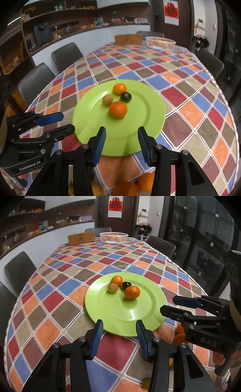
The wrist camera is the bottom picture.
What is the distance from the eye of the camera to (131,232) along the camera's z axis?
1879 mm

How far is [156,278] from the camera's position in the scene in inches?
13.51

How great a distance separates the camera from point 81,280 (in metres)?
0.300

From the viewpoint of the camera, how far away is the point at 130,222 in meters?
1.721

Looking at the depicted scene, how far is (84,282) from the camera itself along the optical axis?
293mm

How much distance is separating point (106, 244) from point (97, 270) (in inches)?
16.80

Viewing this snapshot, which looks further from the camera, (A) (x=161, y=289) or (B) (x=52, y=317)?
(A) (x=161, y=289)

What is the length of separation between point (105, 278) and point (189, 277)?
0.448 meters

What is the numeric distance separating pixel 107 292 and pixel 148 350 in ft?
0.679

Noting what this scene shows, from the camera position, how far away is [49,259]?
461 millimetres

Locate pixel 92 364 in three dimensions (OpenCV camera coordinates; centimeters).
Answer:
(-5.1, 12.3, 13.7)

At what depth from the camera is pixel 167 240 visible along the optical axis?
1425mm

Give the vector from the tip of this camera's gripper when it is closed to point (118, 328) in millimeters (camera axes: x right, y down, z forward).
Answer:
(-3, 25, 46)

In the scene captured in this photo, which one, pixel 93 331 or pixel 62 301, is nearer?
pixel 93 331

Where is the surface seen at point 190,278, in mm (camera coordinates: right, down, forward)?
(392, -112, 389)

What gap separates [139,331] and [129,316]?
11.4 cm

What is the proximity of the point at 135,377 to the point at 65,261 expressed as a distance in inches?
22.00

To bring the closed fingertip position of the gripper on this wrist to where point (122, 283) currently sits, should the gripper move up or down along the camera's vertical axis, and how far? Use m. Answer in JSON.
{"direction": "up", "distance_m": 0.077}

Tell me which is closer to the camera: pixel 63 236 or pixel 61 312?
pixel 61 312

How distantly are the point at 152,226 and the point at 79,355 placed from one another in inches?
91.64

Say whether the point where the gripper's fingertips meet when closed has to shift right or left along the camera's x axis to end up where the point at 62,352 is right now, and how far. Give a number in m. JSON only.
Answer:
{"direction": "left", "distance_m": 0.053}

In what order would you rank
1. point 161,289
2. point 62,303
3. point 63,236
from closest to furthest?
point 62,303 < point 161,289 < point 63,236

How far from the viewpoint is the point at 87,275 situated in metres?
0.325

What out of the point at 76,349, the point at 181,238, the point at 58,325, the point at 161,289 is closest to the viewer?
the point at 76,349

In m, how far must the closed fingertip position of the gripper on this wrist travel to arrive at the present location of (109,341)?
0.070

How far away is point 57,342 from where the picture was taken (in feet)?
0.504

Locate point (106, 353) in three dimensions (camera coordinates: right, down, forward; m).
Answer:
(-0.025, 0.106, 0.155)
